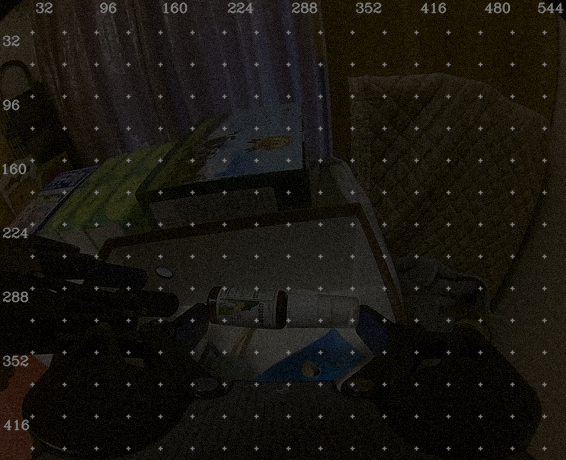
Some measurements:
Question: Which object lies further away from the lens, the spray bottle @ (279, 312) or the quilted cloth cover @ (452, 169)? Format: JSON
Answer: {"estimate": "quilted cloth cover"}

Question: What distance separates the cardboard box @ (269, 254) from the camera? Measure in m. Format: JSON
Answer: {"estimate_m": 0.239}

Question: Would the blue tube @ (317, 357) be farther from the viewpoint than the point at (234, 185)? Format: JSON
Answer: {"estimate": false}

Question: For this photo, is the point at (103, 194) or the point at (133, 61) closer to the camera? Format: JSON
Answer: {"estimate": "point at (103, 194)"}

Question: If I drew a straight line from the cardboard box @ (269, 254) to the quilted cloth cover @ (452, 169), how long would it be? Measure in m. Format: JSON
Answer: {"estimate_m": 0.350}

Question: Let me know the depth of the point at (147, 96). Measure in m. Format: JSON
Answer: {"estimate_m": 1.147}

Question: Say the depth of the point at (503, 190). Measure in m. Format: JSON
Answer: {"estimate_m": 0.351}

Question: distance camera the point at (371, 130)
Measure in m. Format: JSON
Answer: {"estimate_m": 0.355}

